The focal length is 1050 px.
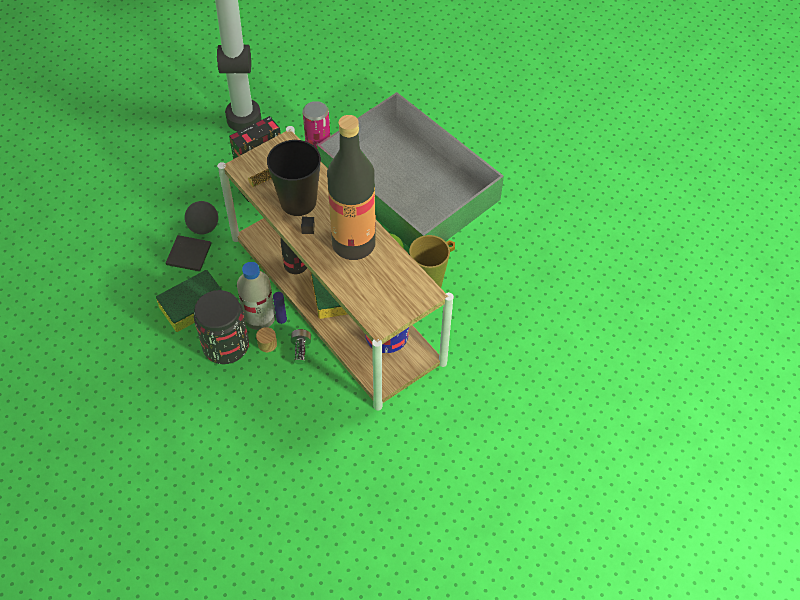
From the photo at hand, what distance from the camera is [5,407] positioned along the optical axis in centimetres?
189.1

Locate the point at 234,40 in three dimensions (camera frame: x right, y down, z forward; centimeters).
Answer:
(-32.8, -51.4, 207.9)

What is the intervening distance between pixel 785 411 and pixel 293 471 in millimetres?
894

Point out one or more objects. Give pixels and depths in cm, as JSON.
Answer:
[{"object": "can", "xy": [316, 122], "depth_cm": 211.8}, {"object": "sponge", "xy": [185, 299], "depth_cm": 198.1}]

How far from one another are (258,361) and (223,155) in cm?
51.8

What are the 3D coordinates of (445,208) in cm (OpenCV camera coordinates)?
(9.3, -18.8, 215.2)

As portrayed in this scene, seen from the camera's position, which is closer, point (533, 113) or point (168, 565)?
point (168, 565)

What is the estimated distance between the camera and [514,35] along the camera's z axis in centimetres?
244.4

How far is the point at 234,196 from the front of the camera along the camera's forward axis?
216.8 cm

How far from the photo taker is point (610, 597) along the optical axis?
1710mm

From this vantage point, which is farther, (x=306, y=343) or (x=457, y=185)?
(x=457, y=185)

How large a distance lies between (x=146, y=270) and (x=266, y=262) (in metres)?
0.237

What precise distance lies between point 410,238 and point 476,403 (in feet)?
1.217

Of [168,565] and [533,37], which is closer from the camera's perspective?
[168,565]

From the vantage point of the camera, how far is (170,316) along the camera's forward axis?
195.9cm

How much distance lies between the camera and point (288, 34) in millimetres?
2438

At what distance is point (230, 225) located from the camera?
2061 millimetres

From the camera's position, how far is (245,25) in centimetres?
245.3
